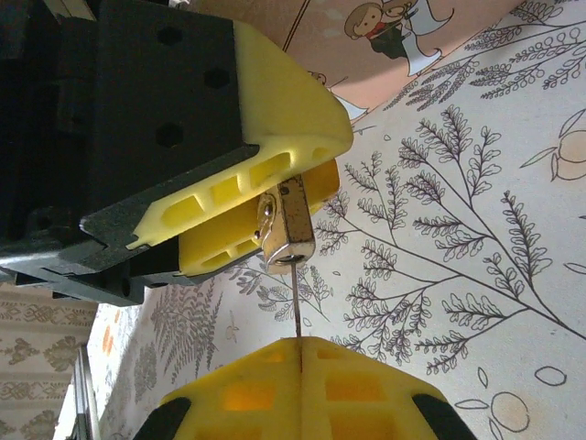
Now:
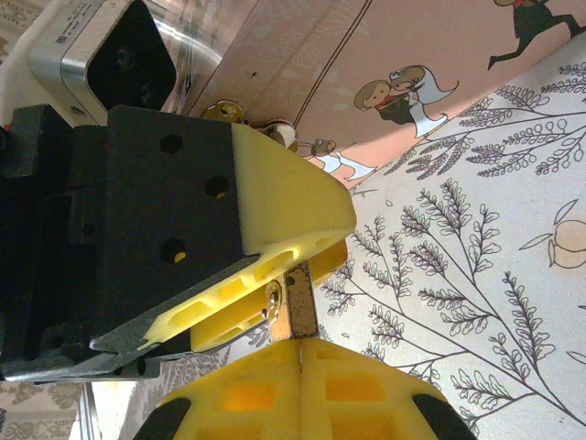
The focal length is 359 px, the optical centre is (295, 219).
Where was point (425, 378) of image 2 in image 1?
[415, 306]
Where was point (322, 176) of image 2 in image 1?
moved
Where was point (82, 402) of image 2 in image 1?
[78, 366]
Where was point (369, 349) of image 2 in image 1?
[360, 284]
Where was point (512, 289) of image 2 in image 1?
[510, 208]
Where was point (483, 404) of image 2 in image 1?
[474, 325]
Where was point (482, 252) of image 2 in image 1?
[481, 175]
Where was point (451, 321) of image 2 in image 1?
[446, 247]
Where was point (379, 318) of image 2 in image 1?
[372, 252]
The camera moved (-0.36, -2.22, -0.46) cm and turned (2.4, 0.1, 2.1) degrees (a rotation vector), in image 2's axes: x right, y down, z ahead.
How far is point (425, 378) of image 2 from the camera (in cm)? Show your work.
Match in image 1: (415, 306)
Lens distortion: small
Without the rotation = (415, 306) rotated by (-2.4, -0.1, -2.1) degrees = (419, 318)
Disparity in y = 318 − 378 = -60 px
Pixels from centre = 318 − 219 = 99 px
Depth = (focal length × move down − pixels from centre × move ahead) / disparity = (359 × (-2.22) − 99 × (-0.46)) / (-60) = (-796.98 − (-45.54)) / (-60) = -751.44 / (-60) = 12.5 cm
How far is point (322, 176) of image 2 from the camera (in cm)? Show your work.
Match in image 1: it moved, so can't triangulate
Estimated depth ≈ 9.6 cm
